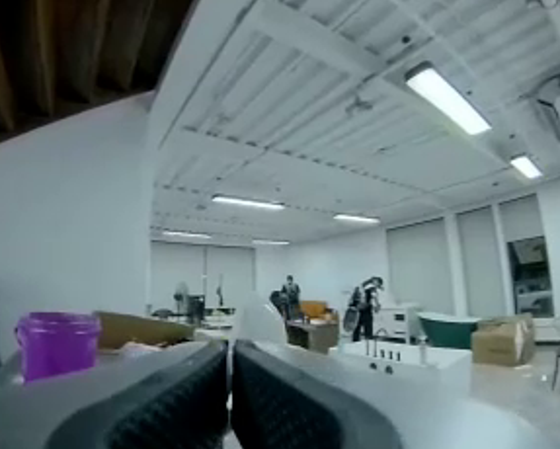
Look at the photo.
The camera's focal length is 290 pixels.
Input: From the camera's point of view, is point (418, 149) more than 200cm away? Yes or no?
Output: yes
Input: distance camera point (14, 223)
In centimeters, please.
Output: 134.4cm
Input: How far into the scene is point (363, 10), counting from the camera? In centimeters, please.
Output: 151.9cm
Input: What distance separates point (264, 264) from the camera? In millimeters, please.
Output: 6202mm
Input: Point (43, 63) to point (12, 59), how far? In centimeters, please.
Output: 17.3cm
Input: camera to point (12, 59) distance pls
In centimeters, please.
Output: 93.7cm
